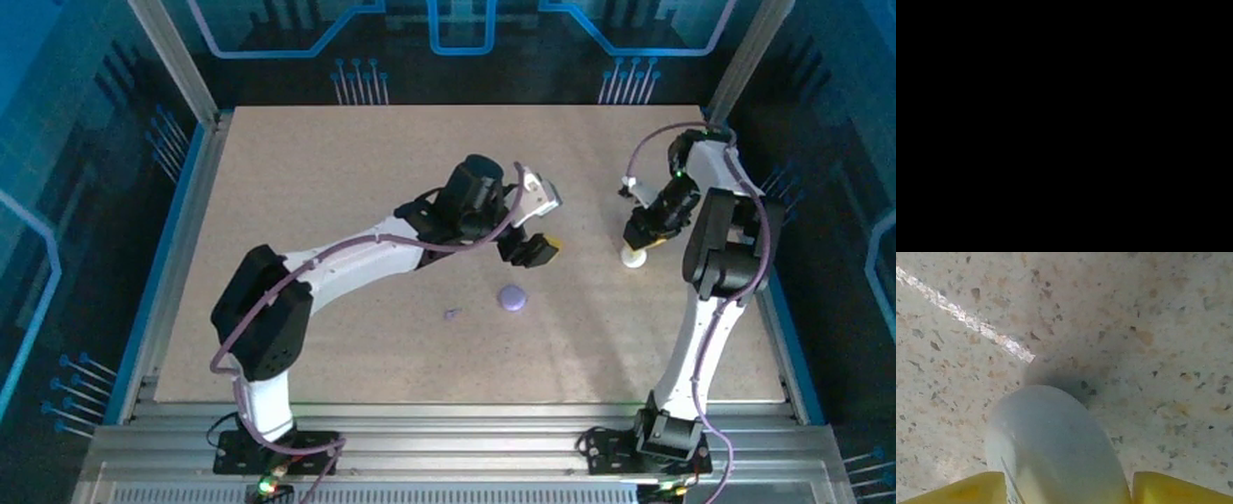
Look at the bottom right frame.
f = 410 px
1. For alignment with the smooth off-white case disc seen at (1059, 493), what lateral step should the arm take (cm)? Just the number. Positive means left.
0.2
